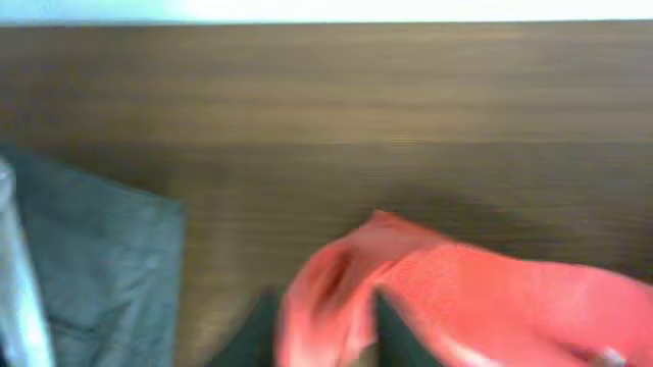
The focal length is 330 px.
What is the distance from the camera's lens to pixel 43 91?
334mm

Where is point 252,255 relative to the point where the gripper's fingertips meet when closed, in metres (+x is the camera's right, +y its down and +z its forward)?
(-0.061, 0.025, 0.176)

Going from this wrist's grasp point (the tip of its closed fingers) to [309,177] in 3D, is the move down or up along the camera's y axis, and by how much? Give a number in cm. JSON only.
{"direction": "up", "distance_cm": 3.9}

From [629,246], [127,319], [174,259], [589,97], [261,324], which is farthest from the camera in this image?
[589,97]

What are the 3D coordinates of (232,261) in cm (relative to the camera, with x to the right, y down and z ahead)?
(-7.8, 6.3, 27.0)

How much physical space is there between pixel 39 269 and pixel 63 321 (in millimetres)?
38

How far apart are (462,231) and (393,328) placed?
226 millimetres

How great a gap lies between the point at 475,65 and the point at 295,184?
218 mm

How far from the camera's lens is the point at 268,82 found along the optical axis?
0.331 metres

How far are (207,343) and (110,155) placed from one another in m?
0.193

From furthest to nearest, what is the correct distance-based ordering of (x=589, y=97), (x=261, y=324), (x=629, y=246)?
(x=589, y=97) > (x=629, y=246) > (x=261, y=324)

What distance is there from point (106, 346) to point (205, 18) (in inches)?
12.55

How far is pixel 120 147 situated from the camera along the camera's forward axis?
12.18 inches

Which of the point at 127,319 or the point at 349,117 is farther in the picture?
the point at 349,117

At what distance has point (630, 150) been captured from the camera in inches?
11.68

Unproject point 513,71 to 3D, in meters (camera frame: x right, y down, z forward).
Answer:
(0.186, -0.113, 0.329)

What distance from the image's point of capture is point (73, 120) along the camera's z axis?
1.053ft

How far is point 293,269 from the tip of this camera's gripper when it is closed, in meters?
0.177

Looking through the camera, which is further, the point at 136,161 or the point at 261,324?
the point at 136,161

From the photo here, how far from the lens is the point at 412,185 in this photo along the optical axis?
29.0cm

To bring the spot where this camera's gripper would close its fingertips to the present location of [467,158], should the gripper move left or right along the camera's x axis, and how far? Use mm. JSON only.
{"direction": "right", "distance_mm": 127}

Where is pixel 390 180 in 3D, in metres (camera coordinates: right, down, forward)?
(0.055, -0.003, 0.292)

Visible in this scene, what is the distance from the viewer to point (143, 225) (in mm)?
231

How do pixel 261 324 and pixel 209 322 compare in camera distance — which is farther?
pixel 209 322

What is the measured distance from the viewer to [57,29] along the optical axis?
36.2 cm

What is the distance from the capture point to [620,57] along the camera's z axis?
0.333 metres

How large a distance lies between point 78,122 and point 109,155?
54 mm
